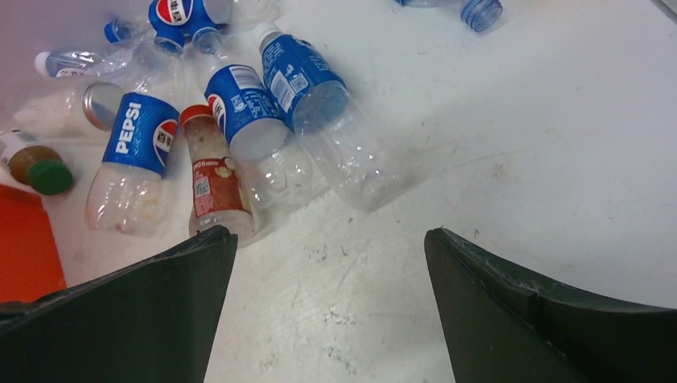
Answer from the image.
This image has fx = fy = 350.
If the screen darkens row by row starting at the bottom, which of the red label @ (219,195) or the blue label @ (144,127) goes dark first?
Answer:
The red label
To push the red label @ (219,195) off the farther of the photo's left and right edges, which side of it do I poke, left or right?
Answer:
Left
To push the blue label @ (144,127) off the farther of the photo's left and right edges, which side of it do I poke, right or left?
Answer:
Left
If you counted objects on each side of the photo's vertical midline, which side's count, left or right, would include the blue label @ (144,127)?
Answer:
Left
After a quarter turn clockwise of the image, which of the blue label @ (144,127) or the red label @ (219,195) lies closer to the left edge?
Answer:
The red label
